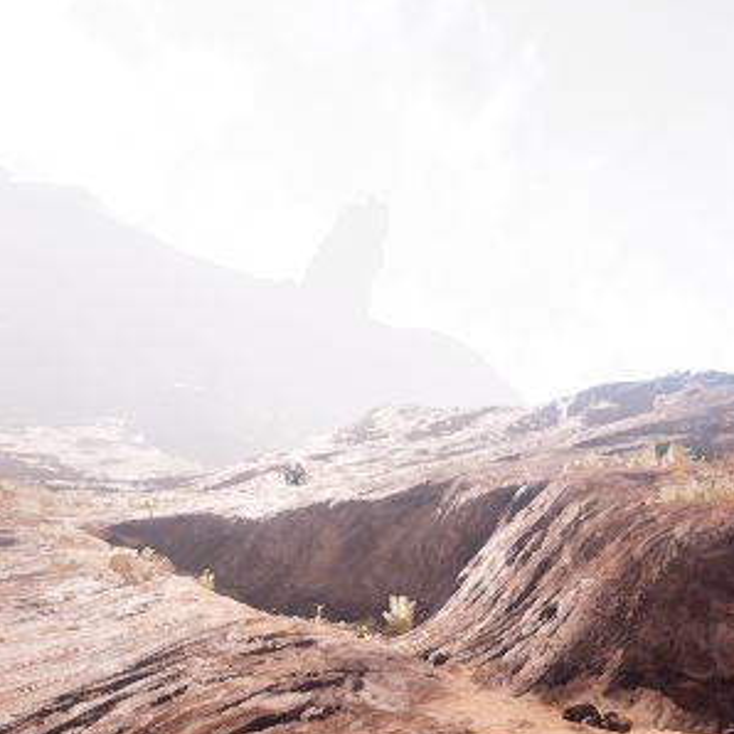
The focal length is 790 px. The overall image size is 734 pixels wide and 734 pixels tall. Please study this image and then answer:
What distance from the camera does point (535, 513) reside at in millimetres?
11838

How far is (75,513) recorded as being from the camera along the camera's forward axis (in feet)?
58.1

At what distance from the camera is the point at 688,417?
25806 mm

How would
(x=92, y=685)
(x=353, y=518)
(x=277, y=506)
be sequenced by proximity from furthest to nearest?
(x=277, y=506)
(x=353, y=518)
(x=92, y=685)

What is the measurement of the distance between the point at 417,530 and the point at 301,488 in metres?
4.75

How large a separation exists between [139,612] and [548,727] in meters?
8.53

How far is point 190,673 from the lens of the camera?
17.5 feet

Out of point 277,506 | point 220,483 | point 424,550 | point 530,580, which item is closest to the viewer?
point 530,580

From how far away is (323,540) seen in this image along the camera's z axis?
50.5 ft

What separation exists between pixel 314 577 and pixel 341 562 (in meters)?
0.59

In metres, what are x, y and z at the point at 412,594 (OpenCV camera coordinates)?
(0.78, 3.95, 13.04)

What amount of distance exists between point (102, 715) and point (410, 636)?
660 centimetres

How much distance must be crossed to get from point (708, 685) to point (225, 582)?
34.1 feet

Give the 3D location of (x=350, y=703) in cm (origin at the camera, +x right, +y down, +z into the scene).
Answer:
(-10, 200, 441)

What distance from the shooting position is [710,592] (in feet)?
24.5

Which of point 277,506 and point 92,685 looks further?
point 277,506

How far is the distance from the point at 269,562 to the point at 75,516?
15.9 ft

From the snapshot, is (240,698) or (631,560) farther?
(631,560)

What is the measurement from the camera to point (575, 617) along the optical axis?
8069 millimetres

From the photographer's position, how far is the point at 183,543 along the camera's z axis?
666 inches

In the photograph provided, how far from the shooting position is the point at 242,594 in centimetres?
1470

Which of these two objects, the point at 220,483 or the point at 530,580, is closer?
the point at 530,580

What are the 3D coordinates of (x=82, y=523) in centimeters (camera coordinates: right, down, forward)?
(-586, 343, 1704)
